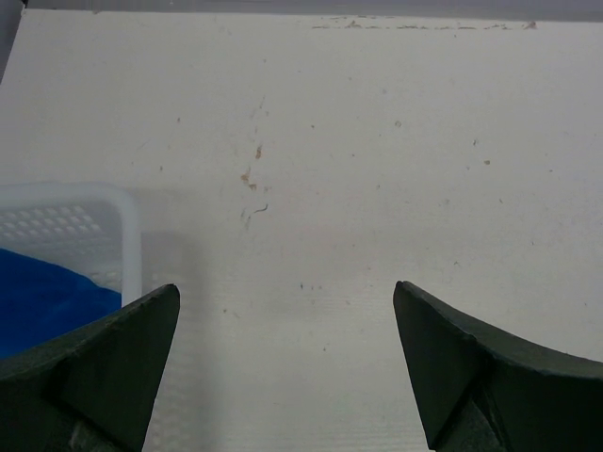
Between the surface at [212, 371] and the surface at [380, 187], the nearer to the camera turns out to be the surface at [212, 371].
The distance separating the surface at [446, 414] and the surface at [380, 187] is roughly 12.4 inches.
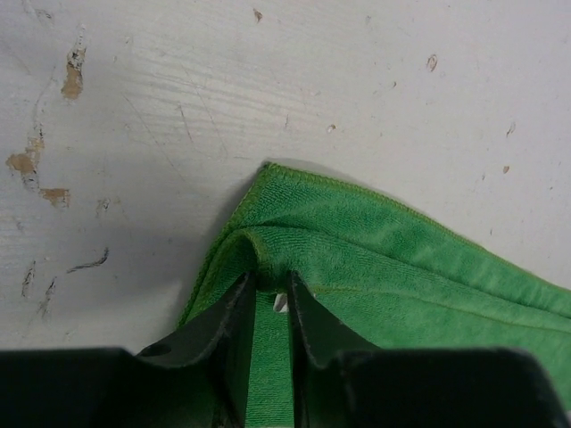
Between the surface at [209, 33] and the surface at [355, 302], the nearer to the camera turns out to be the surface at [209, 33].
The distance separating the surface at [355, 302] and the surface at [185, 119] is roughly 5.4 inches.
